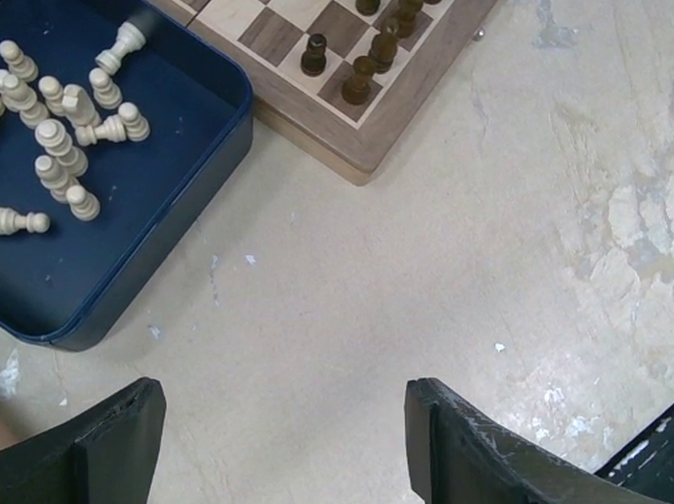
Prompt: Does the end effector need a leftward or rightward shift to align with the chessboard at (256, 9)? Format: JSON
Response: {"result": "left"}

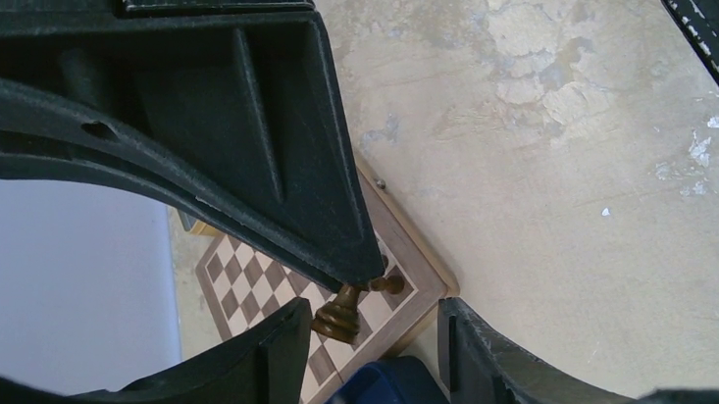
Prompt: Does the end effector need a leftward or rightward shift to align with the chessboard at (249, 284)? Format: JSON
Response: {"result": "left"}

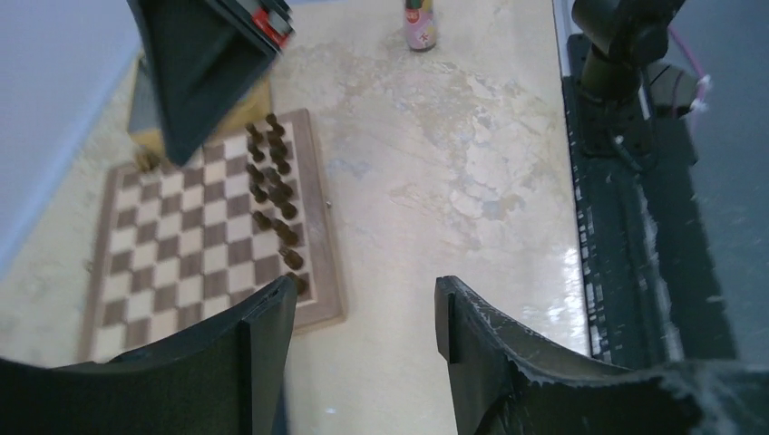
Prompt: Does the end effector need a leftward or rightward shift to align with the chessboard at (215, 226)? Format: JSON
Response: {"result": "left"}

